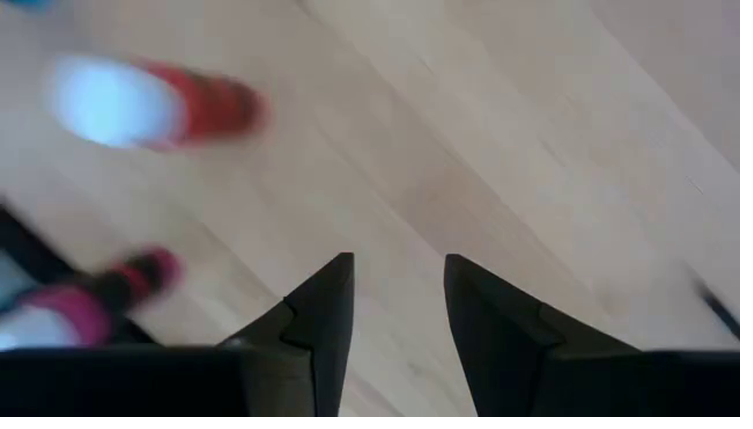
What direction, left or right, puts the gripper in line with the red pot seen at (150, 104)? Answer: Left for the red pot seen at (150, 104).
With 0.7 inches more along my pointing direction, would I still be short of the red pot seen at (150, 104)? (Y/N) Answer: Y
